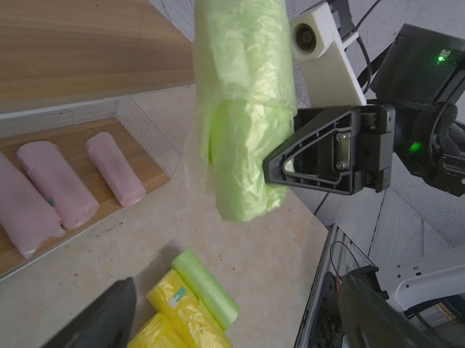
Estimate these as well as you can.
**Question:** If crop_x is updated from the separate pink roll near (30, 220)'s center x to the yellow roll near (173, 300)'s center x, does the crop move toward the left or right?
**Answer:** right

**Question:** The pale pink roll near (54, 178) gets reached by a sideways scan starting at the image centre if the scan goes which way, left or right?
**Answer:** left

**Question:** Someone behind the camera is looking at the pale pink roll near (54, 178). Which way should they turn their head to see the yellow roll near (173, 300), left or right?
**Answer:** right

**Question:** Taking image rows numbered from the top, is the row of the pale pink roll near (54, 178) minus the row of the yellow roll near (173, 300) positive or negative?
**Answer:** negative

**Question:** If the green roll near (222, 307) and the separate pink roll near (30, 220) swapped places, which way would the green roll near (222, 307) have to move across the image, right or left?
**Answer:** left

